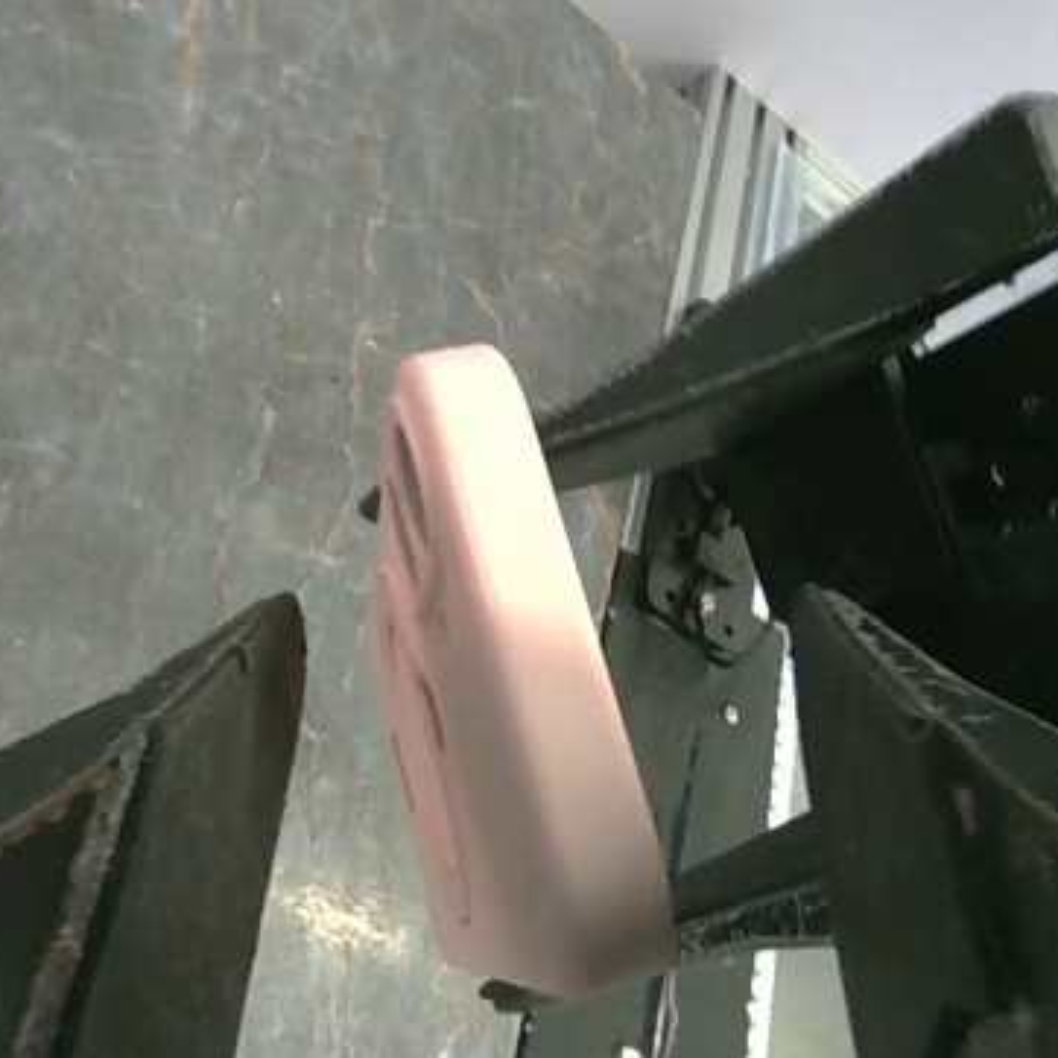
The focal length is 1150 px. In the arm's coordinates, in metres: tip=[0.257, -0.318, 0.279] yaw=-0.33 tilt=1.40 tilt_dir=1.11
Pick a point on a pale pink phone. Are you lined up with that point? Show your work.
Pale pink phone: pixel (536, 840)
Spot straight below the gripper: (30, 861)
Offset right in the image ≈ -0.014 m (as if seen from straight overhead; perspective puts the point's pixel right of the landing spot)
Offset up in the image ≈ -0.032 m
Image right, in the arm's axes = (cos(yaw), sin(yaw)) = (cos(-0.33), sin(-0.33)) = (0.946, -0.324)
Image up, in the arm's axes = (-sin(yaw), cos(yaw)) = (0.324, 0.946)
Move = offset right × image right + offset up × image up = -0.014 × (0.946, -0.324) + (-0.032) × (0.324, 0.946) = (-0.024, -0.026) m
New position = tip + move = (0.257, -0.318) + (-0.024, -0.026) = (0.233, -0.344) m
Length of the move = √((-0.024)² + (-0.026)²) = 0.035 m
Lined up (within 0.02 m)? 0.035 ≥ 0.02, so no
